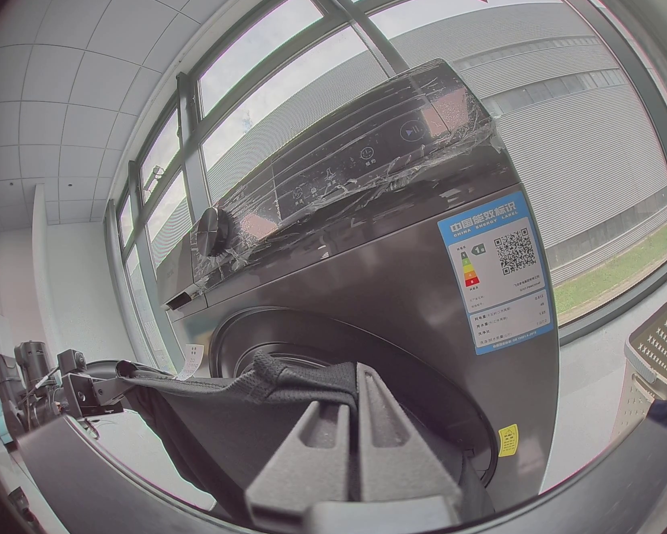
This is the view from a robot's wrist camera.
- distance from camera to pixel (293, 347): 24cm.
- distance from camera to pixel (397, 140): 13cm.
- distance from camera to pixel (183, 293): 31cm.
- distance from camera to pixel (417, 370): 17cm.
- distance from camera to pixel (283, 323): 23cm.
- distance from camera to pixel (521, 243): 11cm.
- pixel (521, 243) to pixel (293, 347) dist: 25cm.
